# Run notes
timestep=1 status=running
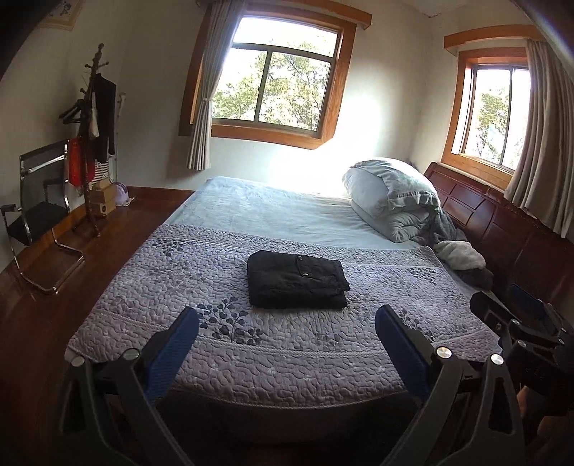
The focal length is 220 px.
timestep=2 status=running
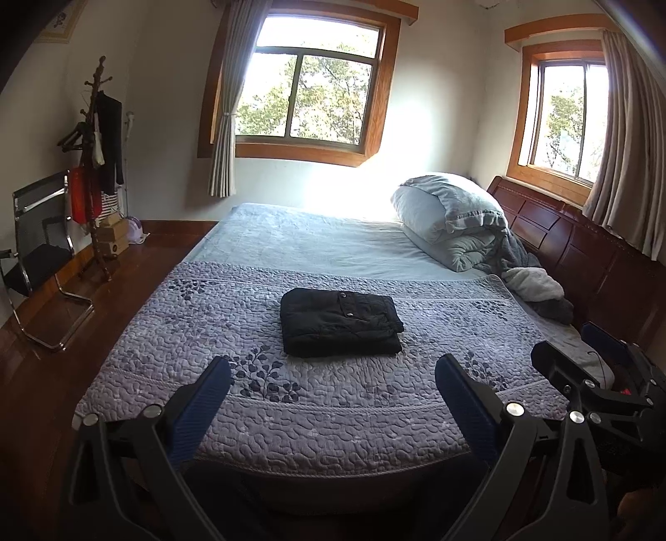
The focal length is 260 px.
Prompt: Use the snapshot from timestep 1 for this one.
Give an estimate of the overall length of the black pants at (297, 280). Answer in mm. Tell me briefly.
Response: The actual length of the black pants at (297, 280) is close to 335mm.

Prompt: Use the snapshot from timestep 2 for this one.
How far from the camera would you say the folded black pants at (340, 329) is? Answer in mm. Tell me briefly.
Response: From where the picture was taken, the folded black pants at (340, 329) is about 647mm away.

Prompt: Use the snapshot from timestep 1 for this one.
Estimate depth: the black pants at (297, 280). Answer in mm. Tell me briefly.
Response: Looking through the camera, the black pants at (297, 280) is about 692mm away.

